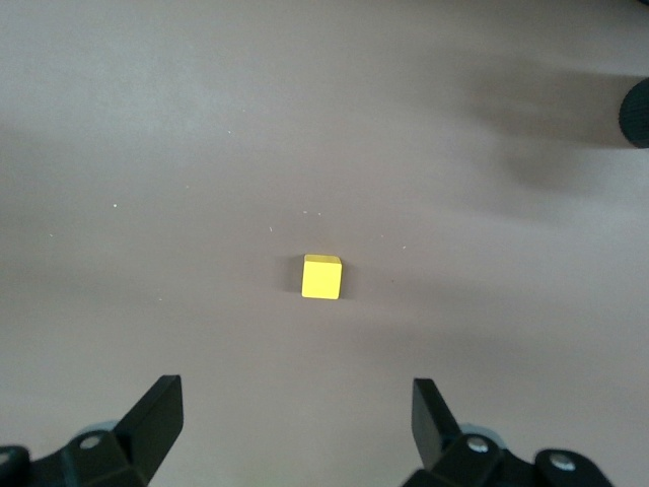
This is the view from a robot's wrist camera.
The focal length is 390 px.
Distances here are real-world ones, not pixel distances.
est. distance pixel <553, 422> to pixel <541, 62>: 55 centimeters
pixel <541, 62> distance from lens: 52 centimeters
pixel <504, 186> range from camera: 55 centimeters
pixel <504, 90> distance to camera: 53 centimeters
